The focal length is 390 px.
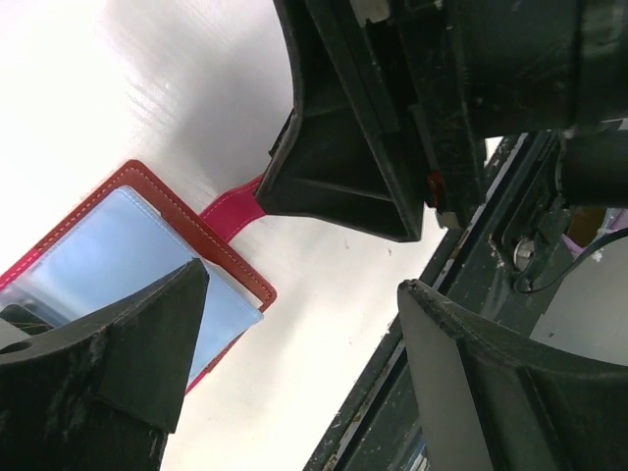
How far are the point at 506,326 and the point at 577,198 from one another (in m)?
0.123

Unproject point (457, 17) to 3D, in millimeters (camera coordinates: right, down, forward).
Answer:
(27, -43, 73)

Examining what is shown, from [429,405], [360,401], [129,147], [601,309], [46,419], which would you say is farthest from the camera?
[601,309]

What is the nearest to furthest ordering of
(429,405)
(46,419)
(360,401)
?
(46,419) < (429,405) < (360,401)

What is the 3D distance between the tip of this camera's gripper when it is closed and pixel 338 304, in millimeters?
103

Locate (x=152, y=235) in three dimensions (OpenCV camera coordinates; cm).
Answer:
(-7.5, -0.2, 17.6)

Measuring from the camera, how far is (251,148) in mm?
204

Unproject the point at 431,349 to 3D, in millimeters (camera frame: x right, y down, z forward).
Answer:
(33, 31, 110)

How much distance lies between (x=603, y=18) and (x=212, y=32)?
0.163m

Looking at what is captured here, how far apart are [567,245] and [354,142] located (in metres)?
0.324

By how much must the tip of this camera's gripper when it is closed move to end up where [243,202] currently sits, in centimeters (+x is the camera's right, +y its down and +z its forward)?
(-3.2, -3.9, 5.6)

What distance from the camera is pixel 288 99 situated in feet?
0.686

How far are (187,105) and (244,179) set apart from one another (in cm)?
4.5

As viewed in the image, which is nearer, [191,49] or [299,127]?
[299,127]

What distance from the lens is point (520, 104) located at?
9.4cm

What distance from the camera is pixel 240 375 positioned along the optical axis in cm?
22.2

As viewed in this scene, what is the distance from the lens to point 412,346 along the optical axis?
13.0 centimetres

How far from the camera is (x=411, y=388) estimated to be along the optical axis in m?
0.295

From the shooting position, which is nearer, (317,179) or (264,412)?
(317,179)

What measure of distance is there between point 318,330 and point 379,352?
57 millimetres

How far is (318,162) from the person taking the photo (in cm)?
14.2

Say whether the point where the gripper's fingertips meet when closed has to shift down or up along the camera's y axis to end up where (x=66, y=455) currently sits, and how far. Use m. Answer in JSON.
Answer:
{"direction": "down", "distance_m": 0.022}

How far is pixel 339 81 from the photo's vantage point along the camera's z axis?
0.339 ft

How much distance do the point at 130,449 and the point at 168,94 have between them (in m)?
0.150

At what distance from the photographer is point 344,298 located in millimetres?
249

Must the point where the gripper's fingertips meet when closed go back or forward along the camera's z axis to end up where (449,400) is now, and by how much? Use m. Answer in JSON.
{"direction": "back", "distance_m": 0.054}
